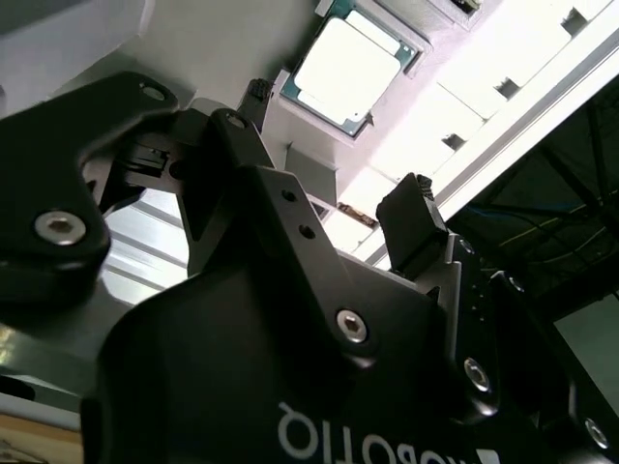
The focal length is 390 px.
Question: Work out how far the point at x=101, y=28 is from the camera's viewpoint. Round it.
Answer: roughly 6 inches

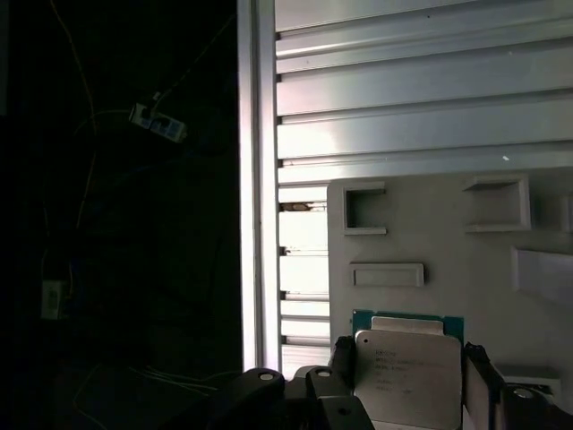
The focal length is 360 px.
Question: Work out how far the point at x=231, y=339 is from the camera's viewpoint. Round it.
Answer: roughly 46 inches

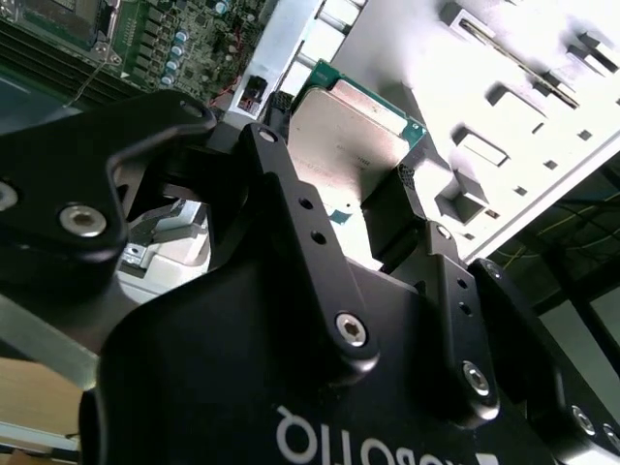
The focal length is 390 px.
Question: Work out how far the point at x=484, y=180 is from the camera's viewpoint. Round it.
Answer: roughly 16 inches

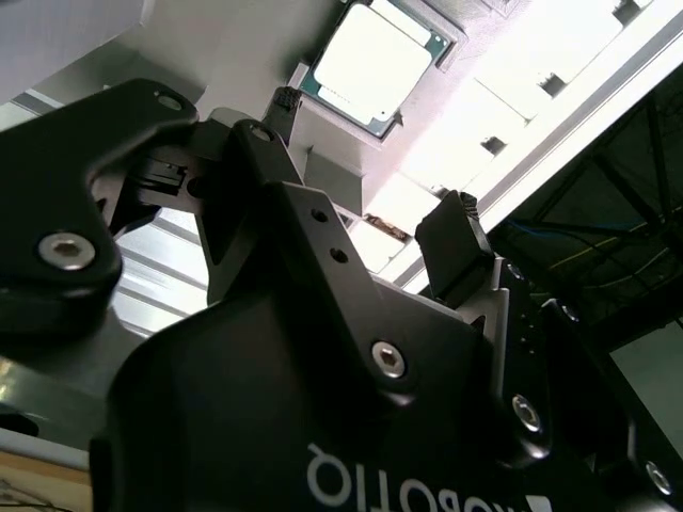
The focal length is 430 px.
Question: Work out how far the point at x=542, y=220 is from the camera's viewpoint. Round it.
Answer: roughly 47 inches

